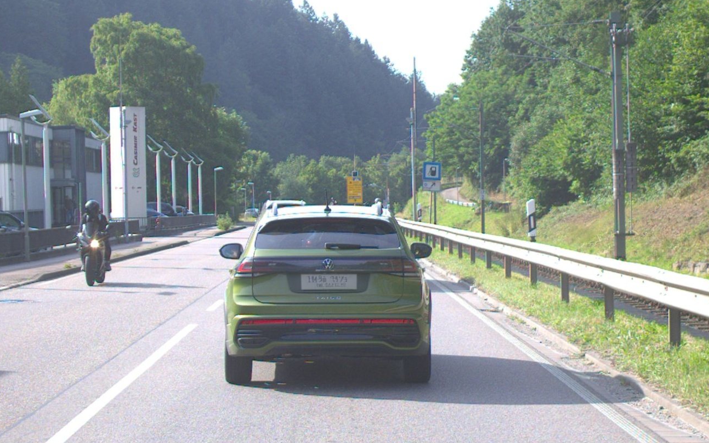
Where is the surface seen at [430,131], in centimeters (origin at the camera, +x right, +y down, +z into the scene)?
(278, -330, 6925)

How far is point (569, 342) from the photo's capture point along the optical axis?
67.9 feet

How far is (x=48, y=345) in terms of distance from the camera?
66.5ft

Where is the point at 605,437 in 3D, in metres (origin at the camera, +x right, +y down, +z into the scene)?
(1.66, 1.42, 12.41)

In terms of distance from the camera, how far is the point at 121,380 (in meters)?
16.1

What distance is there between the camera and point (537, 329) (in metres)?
22.9

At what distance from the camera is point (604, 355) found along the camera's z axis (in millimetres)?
18149

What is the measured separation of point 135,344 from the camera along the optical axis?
2032cm

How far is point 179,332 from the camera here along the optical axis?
72.6 feet

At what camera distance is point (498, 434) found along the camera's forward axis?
12435mm

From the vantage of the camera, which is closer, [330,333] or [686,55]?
[330,333]

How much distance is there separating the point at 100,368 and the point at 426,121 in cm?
5221

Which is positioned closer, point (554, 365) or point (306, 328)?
point (306, 328)

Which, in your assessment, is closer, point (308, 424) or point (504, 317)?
point (308, 424)

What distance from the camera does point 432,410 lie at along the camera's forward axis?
14.1 meters

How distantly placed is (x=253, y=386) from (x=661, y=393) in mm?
3228

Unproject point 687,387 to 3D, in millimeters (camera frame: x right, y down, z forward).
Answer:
(2514, 1241, 14175)

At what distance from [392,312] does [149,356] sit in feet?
16.2

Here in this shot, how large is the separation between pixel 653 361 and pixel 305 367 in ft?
11.9

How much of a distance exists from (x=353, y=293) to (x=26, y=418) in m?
2.78

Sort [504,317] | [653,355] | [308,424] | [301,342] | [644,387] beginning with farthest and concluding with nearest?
[504,317] → [653,355] → [644,387] → [301,342] → [308,424]

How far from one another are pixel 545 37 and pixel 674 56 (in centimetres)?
1976

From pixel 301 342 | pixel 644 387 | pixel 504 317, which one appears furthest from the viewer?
pixel 504 317
